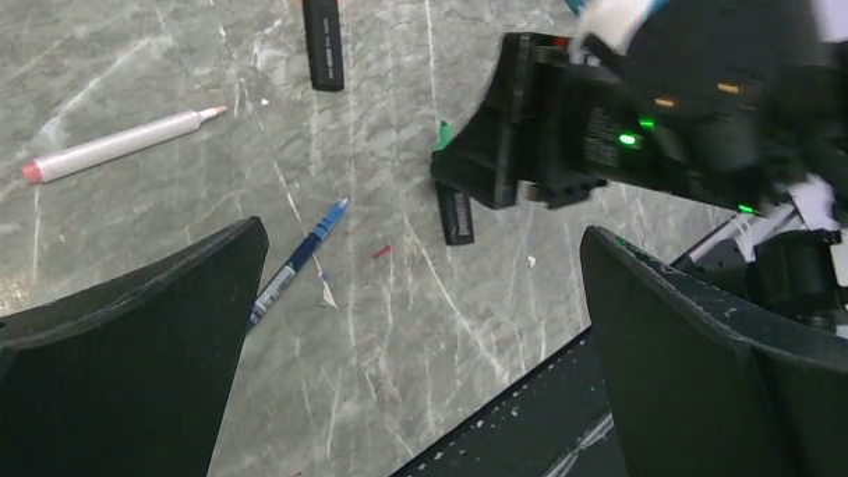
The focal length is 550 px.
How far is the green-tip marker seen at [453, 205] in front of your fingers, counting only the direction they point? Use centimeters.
16 centimeters.
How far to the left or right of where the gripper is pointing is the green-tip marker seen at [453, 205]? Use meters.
Right: 0.01 meters.
